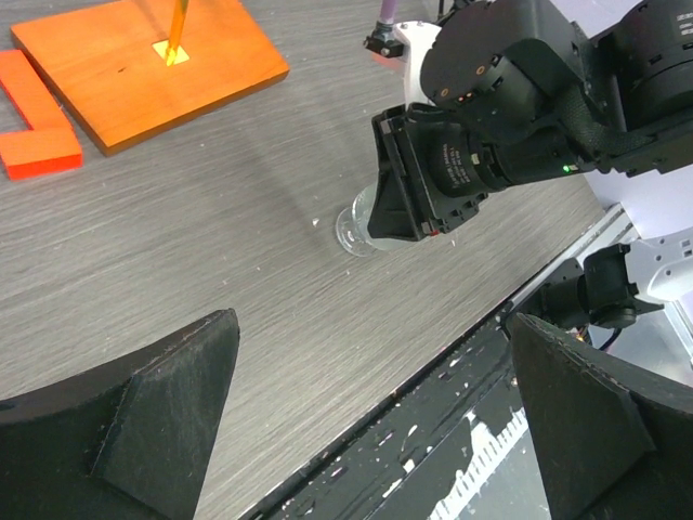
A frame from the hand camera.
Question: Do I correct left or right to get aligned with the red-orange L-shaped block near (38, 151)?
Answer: left

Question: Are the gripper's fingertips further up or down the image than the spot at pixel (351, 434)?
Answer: up

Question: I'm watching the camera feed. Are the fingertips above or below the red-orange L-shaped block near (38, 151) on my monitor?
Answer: below

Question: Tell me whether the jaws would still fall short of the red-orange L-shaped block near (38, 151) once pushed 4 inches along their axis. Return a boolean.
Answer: true

